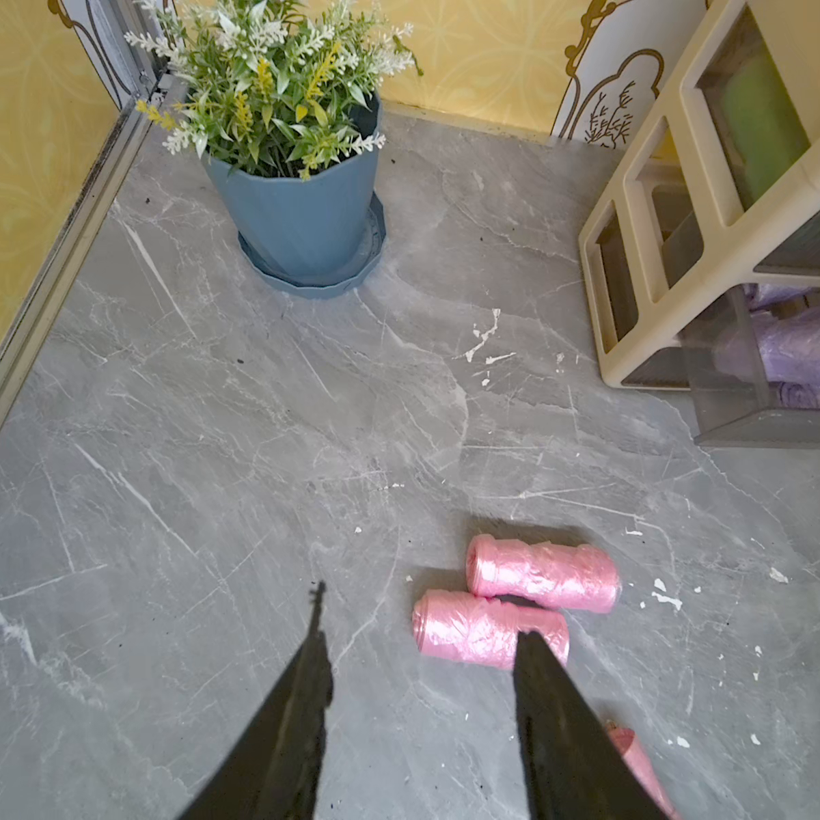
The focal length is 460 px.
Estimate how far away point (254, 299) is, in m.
0.402
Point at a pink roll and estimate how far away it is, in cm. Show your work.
Location: (465, 627)
Edges: (412, 618), (569, 645)
Size in the image = √((569 − 412)² + (645 − 618)²) = 159 px
Physical size ≈ 10.3 cm
Distance from the camera = focal length × physical size ÷ size in the image = 460 × 10.3 ÷ 159 = 29.8 cm
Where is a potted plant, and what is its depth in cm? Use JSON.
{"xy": [274, 115], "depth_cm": 27.2}
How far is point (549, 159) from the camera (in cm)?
50.3
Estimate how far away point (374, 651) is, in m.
0.315
